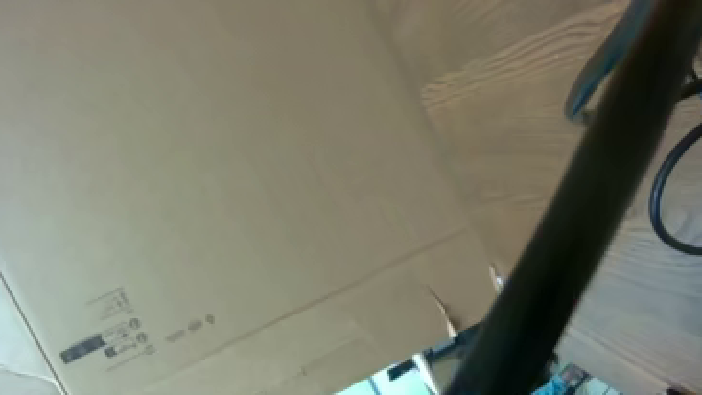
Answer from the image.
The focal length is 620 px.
Question: How much more distant than the surface at (683, 181) is the surface at (346, 369)?
Answer: 0.501 m

Question: ok so the surface at (534, 206) and the surface at (165, 240), which one is further away from the camera in this shot
Answer: the surface at (165, 240)

Question: Find the distance between the surface at (399, 232) and the camera.
Answer: 0.950 m

Question: Taking depth into account, what's the distance between the surface at (534, 206) and the surface at (165, 240)?
Answer: 0.503 m

Question: What is the distance between the camera and the surface at (252, 363)?
Answer: 0.905 m

Question: Distance of the surface at (350, 371) from the lens?
Answer: 0.942 m

